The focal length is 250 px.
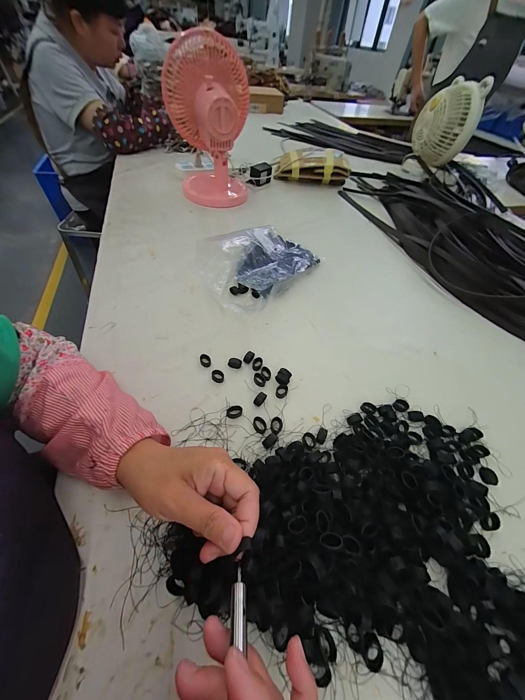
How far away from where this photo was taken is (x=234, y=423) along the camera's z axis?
1.103 ft

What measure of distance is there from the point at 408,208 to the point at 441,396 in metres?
0.714

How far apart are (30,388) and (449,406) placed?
52.9 cm

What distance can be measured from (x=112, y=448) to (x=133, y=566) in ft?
0.393

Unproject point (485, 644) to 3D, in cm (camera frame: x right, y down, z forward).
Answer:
(19.7, 26.1, 22.5)

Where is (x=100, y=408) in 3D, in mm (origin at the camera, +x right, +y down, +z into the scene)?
(-153, 55, 240)

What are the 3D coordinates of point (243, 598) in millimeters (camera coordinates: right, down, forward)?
(-12, 154, 157)

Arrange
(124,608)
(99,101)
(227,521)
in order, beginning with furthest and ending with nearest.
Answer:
1. (99,101)
2. (124,608)
3. (227,521)

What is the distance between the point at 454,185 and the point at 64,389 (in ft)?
4.601

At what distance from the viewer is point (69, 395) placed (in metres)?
0.260

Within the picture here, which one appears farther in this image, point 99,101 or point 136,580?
point 99,101

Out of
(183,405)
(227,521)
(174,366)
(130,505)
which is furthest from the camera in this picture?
(174,366)

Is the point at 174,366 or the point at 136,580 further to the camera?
the point at 174,366

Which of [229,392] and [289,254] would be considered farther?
[289,254]

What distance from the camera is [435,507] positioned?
0.265 meters

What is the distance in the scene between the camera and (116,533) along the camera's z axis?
0.252m

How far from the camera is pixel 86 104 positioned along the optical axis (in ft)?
2.711

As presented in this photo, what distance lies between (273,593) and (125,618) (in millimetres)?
133

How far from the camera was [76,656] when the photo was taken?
0.203 metres

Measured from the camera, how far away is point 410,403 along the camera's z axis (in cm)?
37.4

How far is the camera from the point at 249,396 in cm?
36.0

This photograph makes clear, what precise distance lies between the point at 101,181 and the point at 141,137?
0.753 ft

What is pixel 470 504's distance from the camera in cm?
29.3
